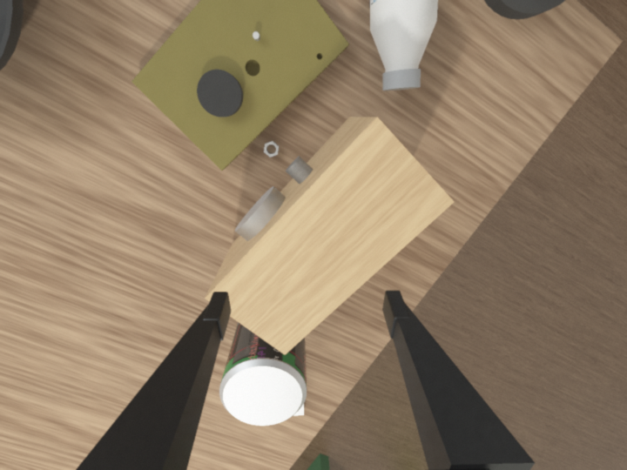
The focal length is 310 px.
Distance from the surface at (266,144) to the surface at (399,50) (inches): 5.3
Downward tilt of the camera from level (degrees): 69
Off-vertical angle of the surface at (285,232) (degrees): 90
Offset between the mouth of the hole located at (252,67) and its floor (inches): 0.4
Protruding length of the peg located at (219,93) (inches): 0.4
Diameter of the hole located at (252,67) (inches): 0.5
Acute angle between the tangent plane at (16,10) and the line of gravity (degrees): 21
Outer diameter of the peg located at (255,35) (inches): 0.2
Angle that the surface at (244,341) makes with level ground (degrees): 90
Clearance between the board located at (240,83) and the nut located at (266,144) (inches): 0.4
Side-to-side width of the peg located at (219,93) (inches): 1.4
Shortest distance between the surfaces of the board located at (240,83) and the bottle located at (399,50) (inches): 0.7
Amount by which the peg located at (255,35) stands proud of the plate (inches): 0.3
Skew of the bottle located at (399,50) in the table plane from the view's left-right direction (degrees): 86
